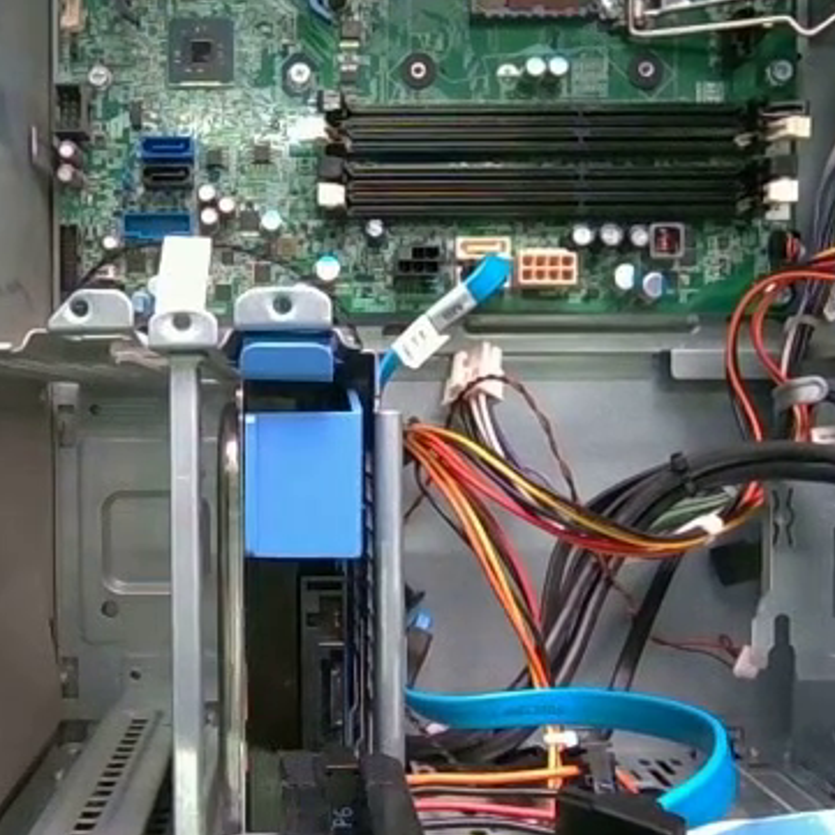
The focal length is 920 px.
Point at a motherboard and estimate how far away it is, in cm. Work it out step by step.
Position in the image: (378, 77)
Edge pixels: (56, 94), (796, 94)
Size in the image = 796 − 56 = 740 px
Actual size ≈ 24.5 cm
Depth = focal length × actual size / size in the image = 920 × 24.5 / 740 = 30.5 cm
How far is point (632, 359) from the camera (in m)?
0.315
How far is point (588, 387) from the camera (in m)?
0.316
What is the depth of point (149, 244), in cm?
30.1
